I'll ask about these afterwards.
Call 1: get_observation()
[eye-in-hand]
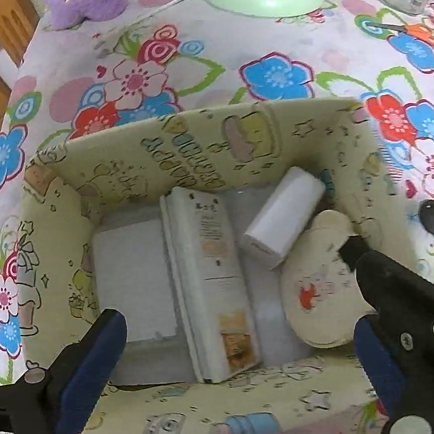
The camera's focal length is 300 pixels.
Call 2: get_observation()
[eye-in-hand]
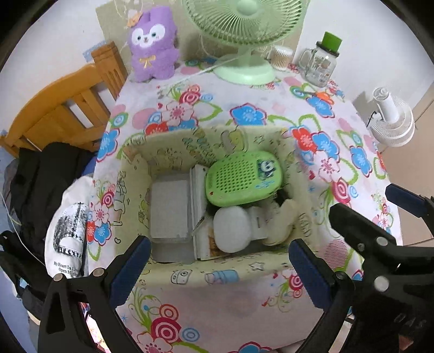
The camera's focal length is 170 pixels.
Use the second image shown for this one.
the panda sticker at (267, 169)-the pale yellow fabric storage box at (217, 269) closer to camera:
the pale yellow fabric storage box
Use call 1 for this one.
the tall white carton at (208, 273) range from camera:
7in
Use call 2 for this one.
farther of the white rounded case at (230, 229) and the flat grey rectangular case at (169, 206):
the flat grey rectangular case
